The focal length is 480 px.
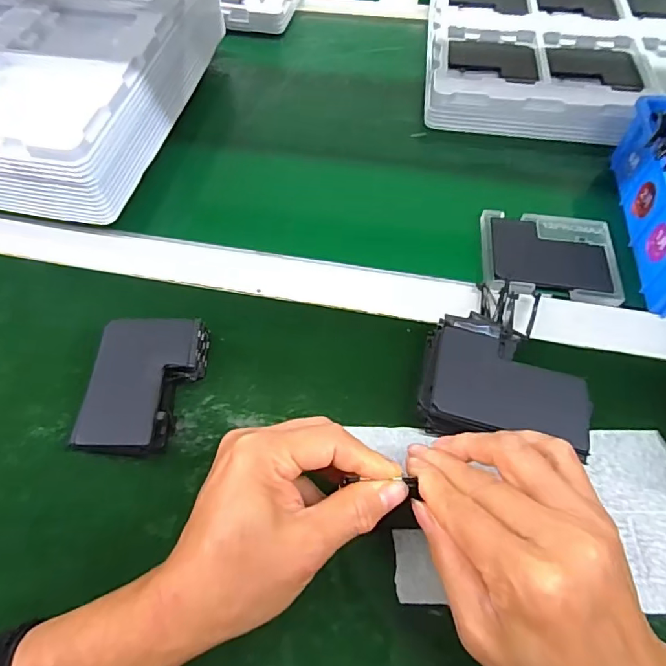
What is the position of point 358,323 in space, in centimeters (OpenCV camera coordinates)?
(1.8, -0.8, 37.2)

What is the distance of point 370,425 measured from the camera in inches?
13.09

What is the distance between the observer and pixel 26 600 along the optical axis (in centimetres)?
27.0

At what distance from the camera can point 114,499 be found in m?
0.29

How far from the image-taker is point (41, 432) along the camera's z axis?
314mm

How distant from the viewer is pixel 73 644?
0.20 meters

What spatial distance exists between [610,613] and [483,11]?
0.58 meters

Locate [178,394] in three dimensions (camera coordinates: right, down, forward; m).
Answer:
(-0.108, 0.042, 0.333)

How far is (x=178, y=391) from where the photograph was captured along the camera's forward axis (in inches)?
13.14

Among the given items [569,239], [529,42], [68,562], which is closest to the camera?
[68,562]

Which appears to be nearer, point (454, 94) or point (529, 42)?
point (454, 94)

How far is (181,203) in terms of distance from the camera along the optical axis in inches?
18.52

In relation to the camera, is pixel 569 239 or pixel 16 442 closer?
pixel 16 442

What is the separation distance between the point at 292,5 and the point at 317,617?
640 mm

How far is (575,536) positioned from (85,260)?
14.78 inches

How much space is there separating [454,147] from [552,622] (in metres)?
0.41

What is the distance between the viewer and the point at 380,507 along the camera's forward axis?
0.790 feet

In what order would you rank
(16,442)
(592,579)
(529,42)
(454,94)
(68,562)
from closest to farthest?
(592,579) → (68,562) → (16,442) → (454,94) → (529,42)

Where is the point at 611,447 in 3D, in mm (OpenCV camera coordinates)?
(176, 71, 334)

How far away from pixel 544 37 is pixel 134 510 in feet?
1.92

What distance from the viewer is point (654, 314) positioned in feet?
1.29

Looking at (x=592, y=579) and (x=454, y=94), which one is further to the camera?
(x=454, y=94)

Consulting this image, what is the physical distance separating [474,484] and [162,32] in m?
0.42
